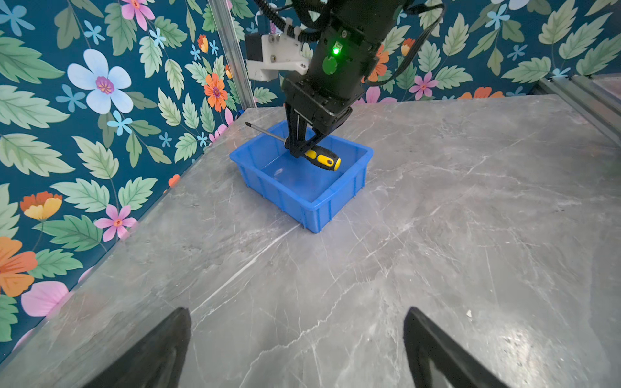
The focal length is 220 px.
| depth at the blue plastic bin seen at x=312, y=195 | 36.6 centimeters |
